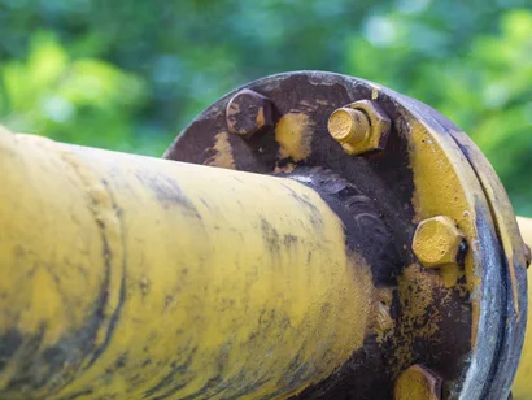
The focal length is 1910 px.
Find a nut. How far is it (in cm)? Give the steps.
Position in the image: (360, 127)
Endpoints: (327, 122), (388, 131)
Size in the image = √((388 - 327)² + (131 - 122)²) = 62 px
True size ≈ 2.9 cm
Distance = focal length × true size / size in the image = 1910 × 2.9 / 62 = 89.3 cm
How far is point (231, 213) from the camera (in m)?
0.82
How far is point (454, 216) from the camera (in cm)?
87.5
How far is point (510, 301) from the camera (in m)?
0.87
